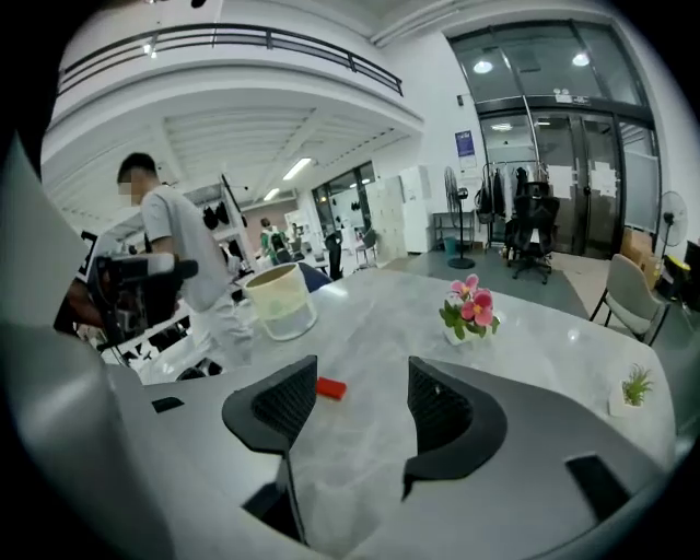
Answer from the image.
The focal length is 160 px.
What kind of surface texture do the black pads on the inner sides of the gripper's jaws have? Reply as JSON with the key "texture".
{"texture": "ridged"}
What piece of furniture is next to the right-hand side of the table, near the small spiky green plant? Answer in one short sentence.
A chair is next to the right-hand side of the table.
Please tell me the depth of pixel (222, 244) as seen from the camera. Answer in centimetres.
Maybe 150.8cm.
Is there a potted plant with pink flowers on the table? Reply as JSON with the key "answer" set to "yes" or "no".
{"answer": "yes"}
